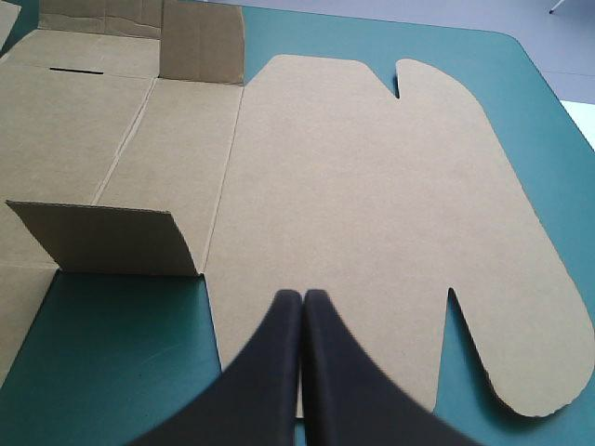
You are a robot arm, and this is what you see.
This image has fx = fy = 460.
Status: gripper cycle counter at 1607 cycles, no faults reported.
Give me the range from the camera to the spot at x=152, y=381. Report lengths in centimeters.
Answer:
27
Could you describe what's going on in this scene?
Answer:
A sheet of brown cardboard, cut and creased like an unfolded box, lies on a teal-green surface. Some of its flaps are folded up, while a wide panel with rounded side flaps lies open. Two dark gripper fingers reach in from the bottom edge of the view.
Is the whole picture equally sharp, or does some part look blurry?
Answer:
The cardboard looks fairly sharp, but the dark gripper fingers at the bottom are blurry.
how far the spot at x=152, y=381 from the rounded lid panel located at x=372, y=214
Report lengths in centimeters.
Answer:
22
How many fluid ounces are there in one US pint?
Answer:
16 US fluid ounces
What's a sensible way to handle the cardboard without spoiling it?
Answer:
Hold it gently by its edges and fold it only along the existing creases.
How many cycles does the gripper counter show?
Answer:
The gripper counter shows 1607 cycles.
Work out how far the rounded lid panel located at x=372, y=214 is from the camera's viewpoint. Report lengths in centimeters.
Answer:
40
